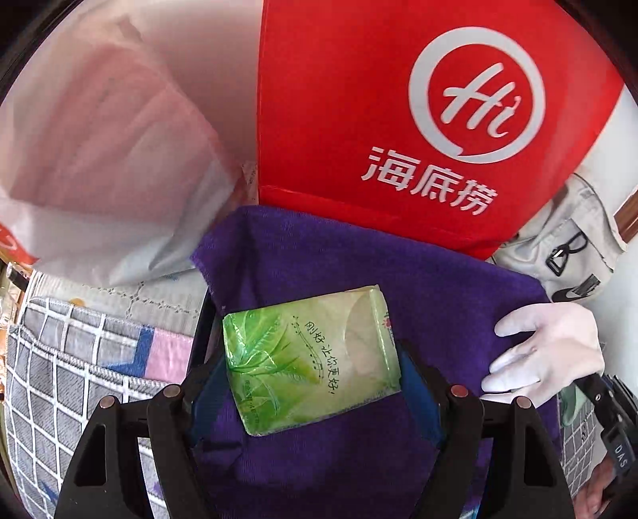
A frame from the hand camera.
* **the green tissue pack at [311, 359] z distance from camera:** 10 centimeters
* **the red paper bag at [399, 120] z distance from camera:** 10 centimeters
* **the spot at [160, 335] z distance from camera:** 15 centimeters
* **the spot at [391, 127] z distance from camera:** 11 centimeters
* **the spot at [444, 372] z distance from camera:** 17 centimeters
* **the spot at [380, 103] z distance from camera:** 9 centimeters
